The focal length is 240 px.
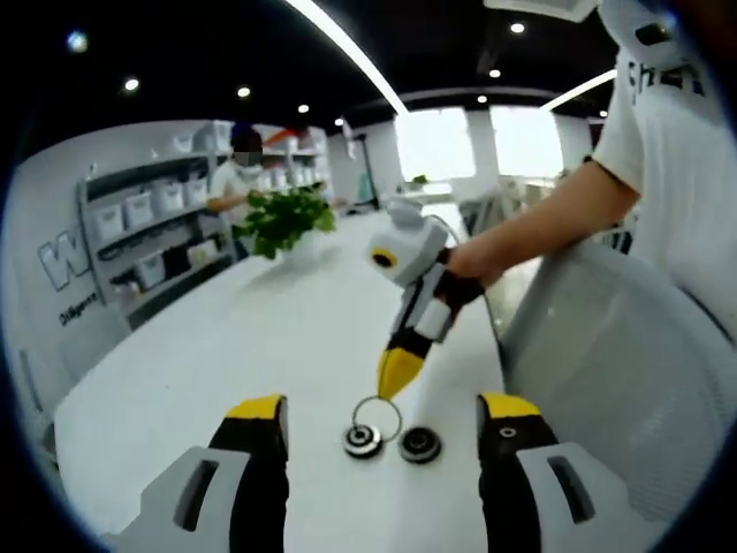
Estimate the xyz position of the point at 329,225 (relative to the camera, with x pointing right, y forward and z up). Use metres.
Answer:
(-0.166, 0.860, 0.211)

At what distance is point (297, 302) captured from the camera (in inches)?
23.95

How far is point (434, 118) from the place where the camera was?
4.22 metres

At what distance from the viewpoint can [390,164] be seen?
4.85 m

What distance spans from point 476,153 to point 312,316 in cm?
514.7

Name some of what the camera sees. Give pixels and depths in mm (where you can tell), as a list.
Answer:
- thin rubber ring (378, 413)
- green plant (283, 219): 759 mm
- person (241, 173): 1340 mm

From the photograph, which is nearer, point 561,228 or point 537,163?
point 561,228

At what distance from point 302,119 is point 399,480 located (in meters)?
5.14

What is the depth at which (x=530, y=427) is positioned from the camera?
6.6cm

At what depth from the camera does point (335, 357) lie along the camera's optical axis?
1.261ft

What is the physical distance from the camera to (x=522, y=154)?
3932 mm

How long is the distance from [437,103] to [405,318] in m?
5.55

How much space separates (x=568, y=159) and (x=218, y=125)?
6183mm

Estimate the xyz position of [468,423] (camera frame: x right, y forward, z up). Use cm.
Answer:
(10.4, 23.0, -15.7)

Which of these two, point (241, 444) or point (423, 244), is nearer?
point (241, 444)

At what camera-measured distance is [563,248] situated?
0.24 meters

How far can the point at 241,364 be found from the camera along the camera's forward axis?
39.4cm

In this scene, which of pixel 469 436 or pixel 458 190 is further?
pixel 458 190
